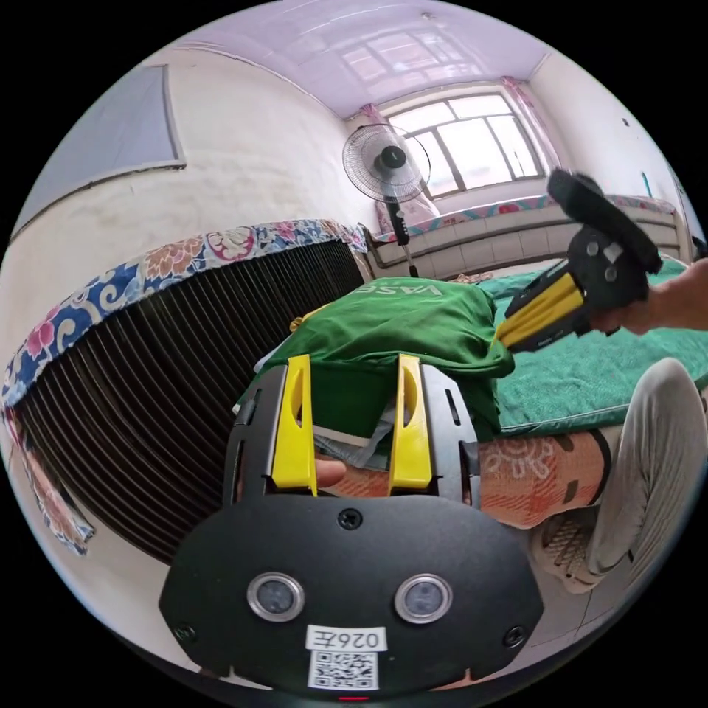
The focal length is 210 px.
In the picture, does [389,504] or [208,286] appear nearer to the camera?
[389,504]

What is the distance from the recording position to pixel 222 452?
443 millimetres

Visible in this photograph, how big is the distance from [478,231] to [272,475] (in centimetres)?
187.0

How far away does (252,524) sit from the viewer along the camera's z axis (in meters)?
0.042

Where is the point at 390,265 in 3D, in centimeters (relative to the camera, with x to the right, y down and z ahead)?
(29.2, -80.0, 165.0)

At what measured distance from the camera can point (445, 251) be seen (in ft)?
4.789

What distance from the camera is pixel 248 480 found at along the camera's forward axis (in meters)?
0.060

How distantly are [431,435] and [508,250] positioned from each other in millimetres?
1910

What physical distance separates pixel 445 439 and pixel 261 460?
2.78 inches

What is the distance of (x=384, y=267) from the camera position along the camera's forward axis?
5.483 feet

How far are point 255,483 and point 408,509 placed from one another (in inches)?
2.00

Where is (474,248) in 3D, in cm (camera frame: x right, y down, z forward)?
(94.4, -89.0, 135.7)

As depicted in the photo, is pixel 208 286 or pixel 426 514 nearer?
pixel 426 514

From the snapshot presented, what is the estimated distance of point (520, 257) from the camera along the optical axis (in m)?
1.247

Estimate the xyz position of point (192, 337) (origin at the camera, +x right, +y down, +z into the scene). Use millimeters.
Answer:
(-412, -57, 427)

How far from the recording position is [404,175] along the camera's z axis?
0.912m

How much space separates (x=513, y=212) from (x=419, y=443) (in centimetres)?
193.5

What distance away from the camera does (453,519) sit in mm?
44

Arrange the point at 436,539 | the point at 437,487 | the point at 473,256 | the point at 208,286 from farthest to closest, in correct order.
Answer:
the point at 473,256, the point at 208,286, the point at 437,487, the point at 436,539

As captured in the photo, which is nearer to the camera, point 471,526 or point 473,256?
point 471,526

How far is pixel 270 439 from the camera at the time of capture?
0.073 m

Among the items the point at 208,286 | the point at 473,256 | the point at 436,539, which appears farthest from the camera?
the point at 473,256
